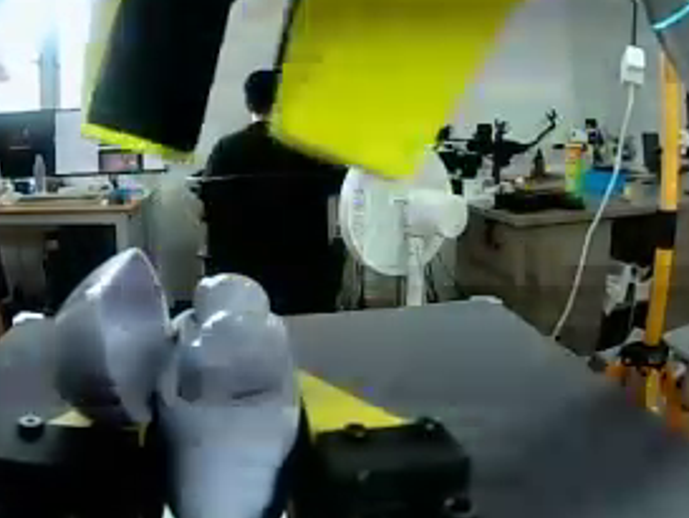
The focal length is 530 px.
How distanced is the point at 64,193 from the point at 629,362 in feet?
7.63

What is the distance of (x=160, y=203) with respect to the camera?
8.624 ft

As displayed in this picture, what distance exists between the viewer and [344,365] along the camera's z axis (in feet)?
1.87

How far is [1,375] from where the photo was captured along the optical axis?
475 millimetres

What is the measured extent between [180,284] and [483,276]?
1644mm

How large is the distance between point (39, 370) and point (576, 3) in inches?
137.86

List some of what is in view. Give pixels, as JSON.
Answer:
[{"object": "case", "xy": [195, 392]}]

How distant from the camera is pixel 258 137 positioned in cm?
192.8

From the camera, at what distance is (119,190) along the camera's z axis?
2278mm

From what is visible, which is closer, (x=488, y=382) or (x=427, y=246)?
(x=488, y=382)

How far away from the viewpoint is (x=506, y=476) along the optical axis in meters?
0.37

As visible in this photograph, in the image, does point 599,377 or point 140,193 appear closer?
point 599,377

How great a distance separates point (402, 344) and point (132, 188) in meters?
2.08

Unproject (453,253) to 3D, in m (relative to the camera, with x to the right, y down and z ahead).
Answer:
(0.423, -0.011, 2.041)

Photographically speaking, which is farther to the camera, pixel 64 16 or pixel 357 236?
pixel 64 16

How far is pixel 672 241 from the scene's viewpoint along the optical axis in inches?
36.60

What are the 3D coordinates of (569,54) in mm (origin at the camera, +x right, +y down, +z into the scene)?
(1483, -1200, 2984)

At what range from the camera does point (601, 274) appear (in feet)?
5.54
